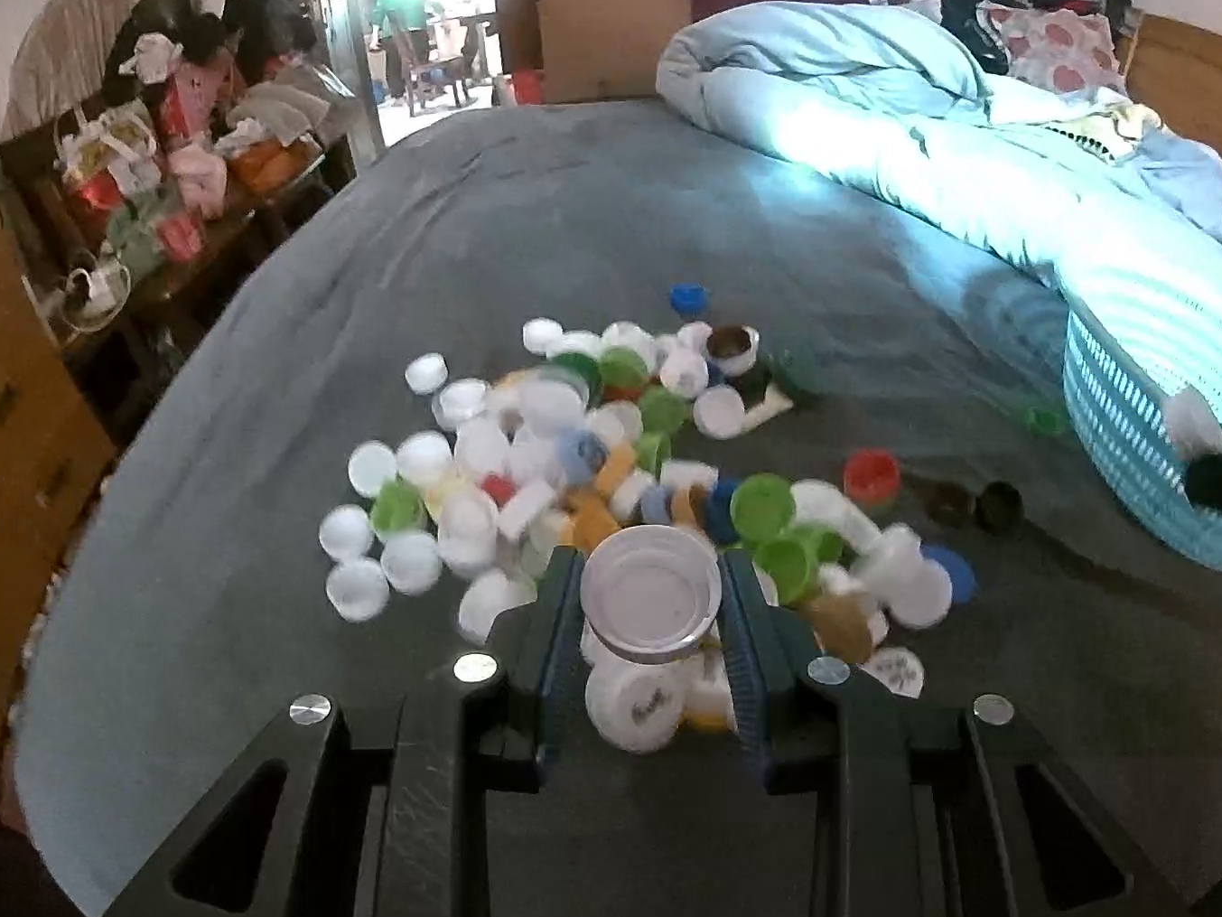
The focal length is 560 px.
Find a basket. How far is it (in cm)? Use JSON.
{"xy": [1108, 397], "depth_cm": 27.0}
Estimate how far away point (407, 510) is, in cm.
27.5
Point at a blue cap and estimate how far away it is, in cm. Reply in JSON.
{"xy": [963, 580], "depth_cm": 23.8}
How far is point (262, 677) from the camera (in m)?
0.208
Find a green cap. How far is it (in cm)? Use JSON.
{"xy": [762, 507], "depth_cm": 24.8}
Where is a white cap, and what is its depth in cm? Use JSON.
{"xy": [356, 588], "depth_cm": 24.6}
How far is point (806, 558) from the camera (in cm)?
22.5
